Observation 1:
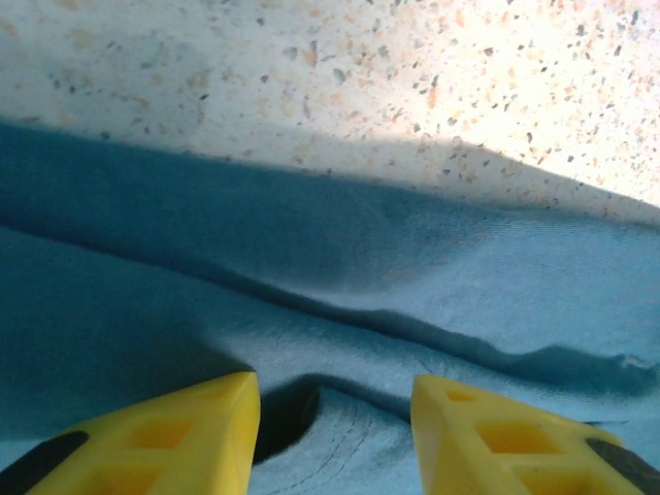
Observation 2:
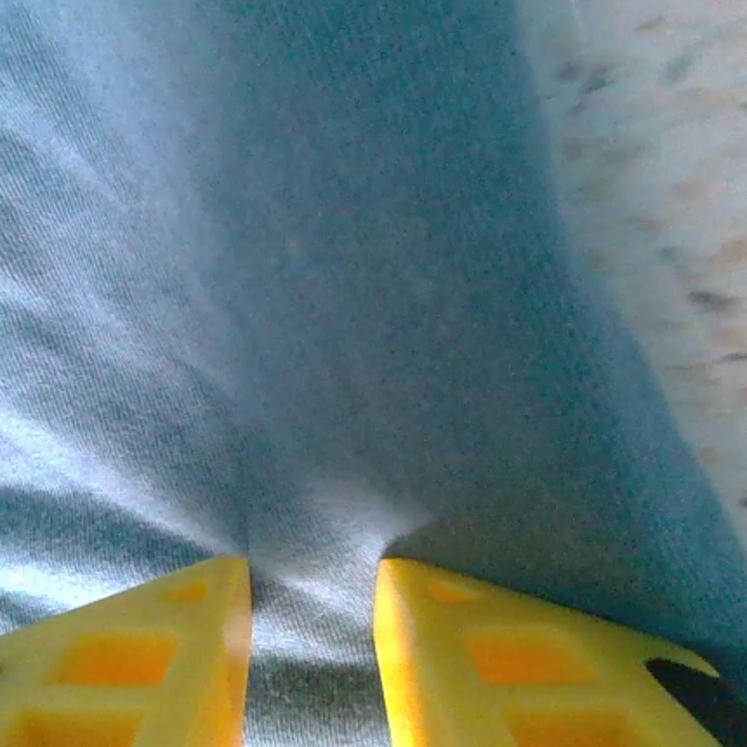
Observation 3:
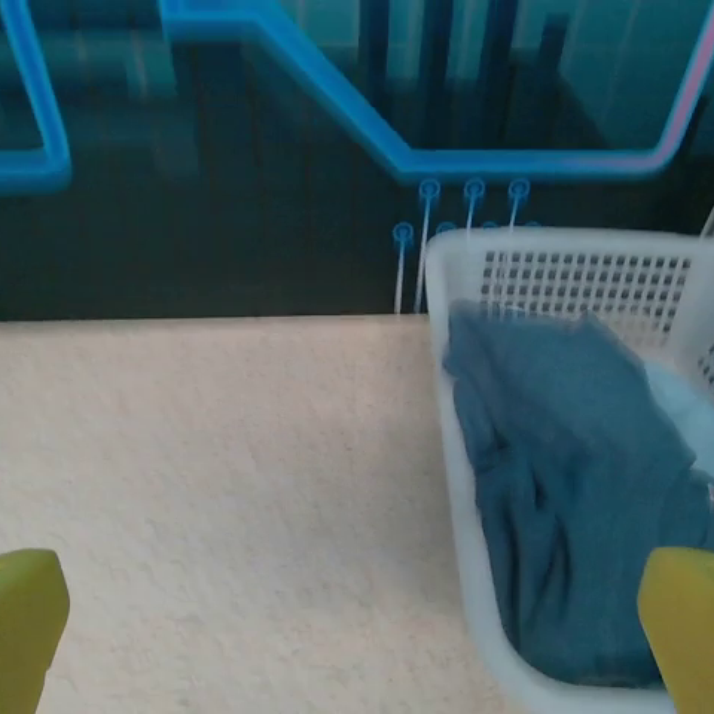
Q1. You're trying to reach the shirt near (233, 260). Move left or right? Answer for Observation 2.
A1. That's left.

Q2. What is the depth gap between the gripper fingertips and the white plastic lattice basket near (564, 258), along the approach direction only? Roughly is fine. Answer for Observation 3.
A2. 15 in from the fingertips.

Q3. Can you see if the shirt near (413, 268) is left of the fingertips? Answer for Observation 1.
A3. no

